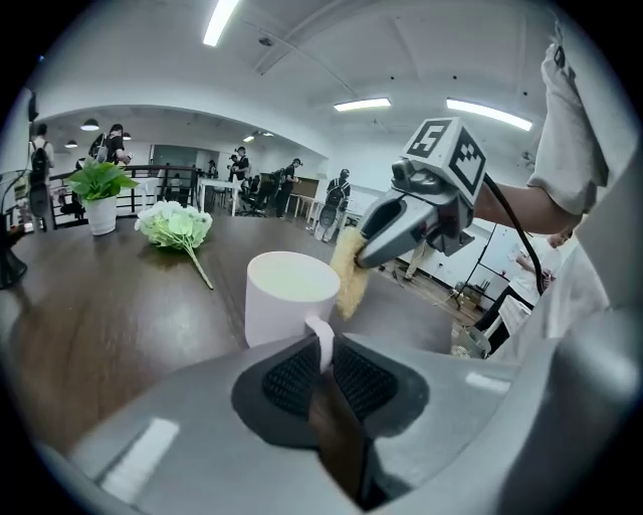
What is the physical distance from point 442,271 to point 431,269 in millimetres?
236

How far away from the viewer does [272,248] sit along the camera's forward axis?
389 mm

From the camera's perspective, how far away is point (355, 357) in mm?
79

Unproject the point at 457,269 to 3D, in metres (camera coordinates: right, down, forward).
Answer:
(2.721, 0.201, 2.487)

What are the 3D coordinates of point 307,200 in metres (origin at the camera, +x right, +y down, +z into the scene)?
(-0.419, -1.613, 4.021)

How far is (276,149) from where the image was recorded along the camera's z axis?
3.998 metres

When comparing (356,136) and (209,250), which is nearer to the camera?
(209,250)

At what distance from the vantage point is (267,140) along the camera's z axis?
12.782ft

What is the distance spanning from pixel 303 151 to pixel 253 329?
494.7cm

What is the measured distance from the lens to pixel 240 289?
0.218 m

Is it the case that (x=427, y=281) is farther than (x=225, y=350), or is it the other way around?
(x=427, y=281)

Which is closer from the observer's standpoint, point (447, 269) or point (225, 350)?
point (225, 350)

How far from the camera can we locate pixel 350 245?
162mm

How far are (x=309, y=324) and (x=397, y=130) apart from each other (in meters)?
4.294

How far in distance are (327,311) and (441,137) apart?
0.197m

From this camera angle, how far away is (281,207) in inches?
150.48

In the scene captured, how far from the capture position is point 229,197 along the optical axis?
3383mm

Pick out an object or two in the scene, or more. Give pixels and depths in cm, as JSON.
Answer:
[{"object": "cup", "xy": [286, 303], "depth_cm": 11.1}, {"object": "sponge", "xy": [352, 279], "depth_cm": 17.6}]
